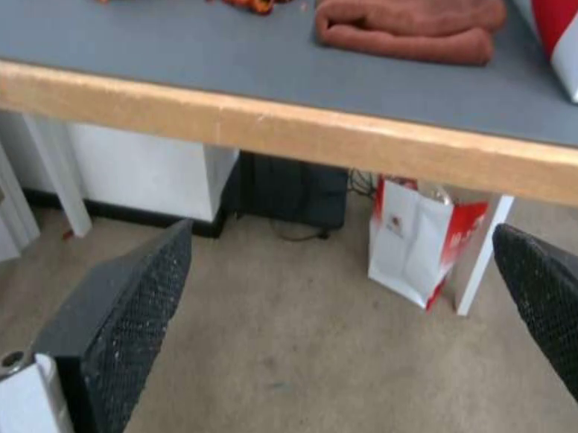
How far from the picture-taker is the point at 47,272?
1.186m

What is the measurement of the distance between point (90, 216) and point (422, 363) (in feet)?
3.801

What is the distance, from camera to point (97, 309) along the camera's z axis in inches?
3.16

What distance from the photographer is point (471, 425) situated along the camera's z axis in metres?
0.892

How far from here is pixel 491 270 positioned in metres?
1.152

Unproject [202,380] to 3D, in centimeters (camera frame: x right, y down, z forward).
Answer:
(-23.3, 33.3, 99.1)

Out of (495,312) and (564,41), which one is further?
(495,312)

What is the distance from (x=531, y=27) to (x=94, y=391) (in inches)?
14.84

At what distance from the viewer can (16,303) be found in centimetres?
112.4

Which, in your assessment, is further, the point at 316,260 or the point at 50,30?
the point at 316,260

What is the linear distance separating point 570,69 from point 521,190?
87 mm

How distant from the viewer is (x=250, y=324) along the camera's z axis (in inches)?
42.48

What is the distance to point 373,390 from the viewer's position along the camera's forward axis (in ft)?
3.137

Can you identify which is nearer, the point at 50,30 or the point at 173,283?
the point at 173,283

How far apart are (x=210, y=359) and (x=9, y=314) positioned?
612 millimetres

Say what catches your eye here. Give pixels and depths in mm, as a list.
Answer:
- small white-and-red bag [418,239]: 990 mm

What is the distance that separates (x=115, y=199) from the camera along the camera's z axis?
1.272 meters

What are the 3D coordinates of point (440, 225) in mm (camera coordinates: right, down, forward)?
(402, 17, 934)
